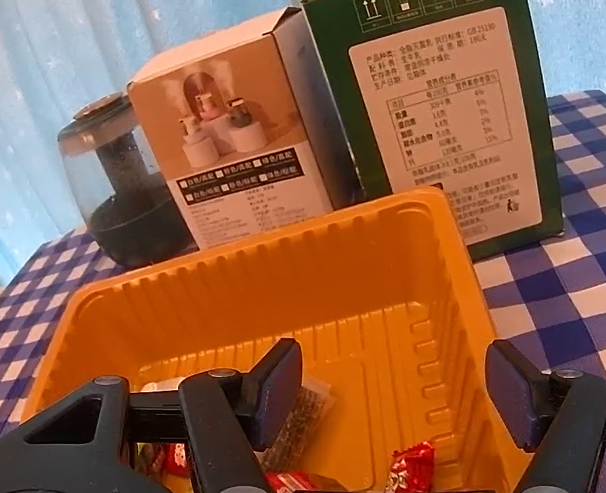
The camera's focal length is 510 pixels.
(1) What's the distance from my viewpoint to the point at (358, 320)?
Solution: approx. 0.332 m
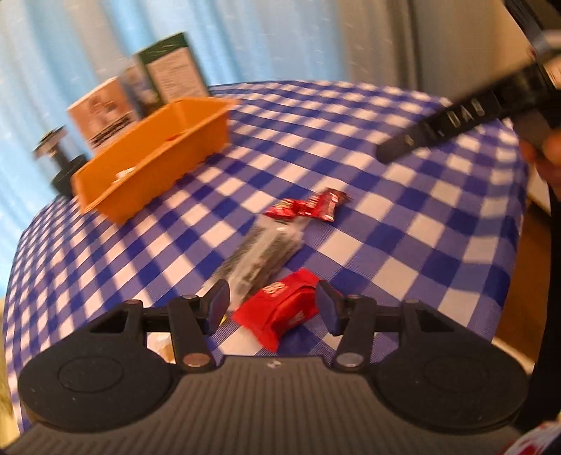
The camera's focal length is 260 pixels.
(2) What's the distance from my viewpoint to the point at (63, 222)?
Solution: approx. 0.419 m
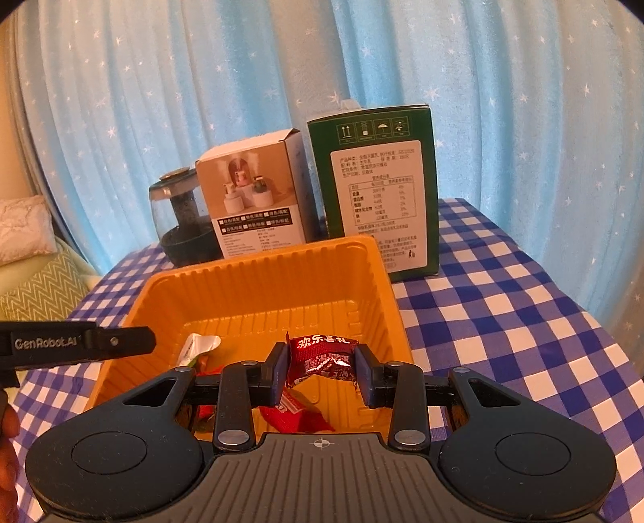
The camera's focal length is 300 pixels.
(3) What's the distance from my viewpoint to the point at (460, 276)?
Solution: approx. 0.347 m
